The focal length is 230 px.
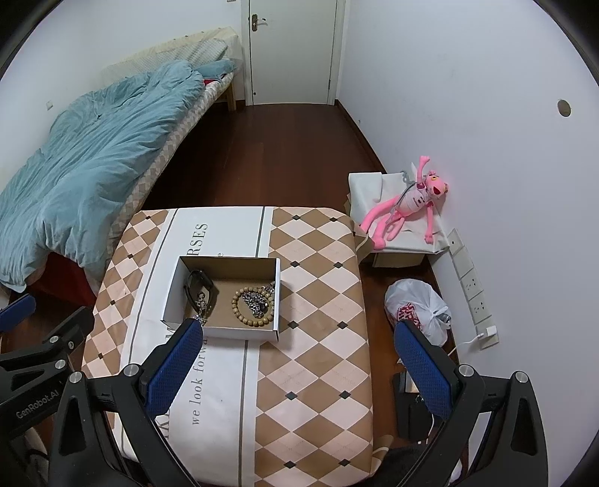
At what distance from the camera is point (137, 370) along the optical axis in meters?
0.062

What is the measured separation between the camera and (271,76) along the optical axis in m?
1.766

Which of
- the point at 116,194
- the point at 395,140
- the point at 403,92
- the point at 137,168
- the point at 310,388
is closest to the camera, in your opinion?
the point at 310,388

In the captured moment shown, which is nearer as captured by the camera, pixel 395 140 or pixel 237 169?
pixel 395 140

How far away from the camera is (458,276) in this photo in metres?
0.690

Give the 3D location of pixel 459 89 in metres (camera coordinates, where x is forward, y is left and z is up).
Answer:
(0.500, -0.571, 0.582)

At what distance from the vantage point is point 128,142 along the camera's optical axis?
0.541 meters

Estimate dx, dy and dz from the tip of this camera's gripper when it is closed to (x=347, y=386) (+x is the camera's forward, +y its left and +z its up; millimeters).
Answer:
(186, -78, -170)

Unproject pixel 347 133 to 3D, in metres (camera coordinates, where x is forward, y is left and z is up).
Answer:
(1.687, -0.417, 0.995)

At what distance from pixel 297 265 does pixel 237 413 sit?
0.286m

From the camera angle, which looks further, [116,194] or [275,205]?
[275,205]

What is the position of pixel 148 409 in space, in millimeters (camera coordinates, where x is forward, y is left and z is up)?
(52, 50, -52)

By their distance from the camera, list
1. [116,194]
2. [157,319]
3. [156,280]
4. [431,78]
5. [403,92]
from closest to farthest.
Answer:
[157,319] → [156,280] → [116,194] → [431,78] → [403,92]

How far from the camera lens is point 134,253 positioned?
0.440m

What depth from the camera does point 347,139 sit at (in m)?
1.623

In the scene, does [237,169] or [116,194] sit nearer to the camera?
[116,194]

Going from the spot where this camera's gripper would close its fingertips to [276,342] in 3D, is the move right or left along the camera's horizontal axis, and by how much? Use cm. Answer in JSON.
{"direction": "left", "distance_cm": 3.6}

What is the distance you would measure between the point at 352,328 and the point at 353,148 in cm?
152.4

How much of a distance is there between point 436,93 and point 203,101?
1218 mm

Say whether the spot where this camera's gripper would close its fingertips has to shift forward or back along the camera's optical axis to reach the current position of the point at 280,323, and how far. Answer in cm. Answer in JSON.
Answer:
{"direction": "forward", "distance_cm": 24.6}

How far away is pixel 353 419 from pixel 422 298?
575 mm

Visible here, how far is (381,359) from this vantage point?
0.739m

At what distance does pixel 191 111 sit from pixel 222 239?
3.101 ft

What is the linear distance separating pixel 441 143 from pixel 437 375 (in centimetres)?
94.5

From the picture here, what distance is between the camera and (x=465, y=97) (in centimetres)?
49.0

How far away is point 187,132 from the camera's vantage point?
889mm

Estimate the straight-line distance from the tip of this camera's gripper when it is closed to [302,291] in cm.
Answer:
28.3
